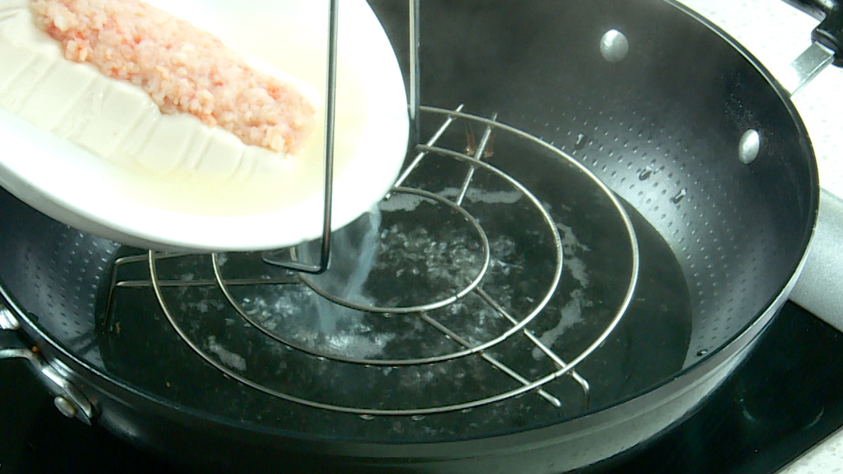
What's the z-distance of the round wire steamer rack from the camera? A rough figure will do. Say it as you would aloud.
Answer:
Sixty-eight centimetres.
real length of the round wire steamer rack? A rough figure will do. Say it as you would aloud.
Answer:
Twenty-three centimetres.
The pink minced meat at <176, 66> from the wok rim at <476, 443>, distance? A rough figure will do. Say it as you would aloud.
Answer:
Twenty-two centimetres.
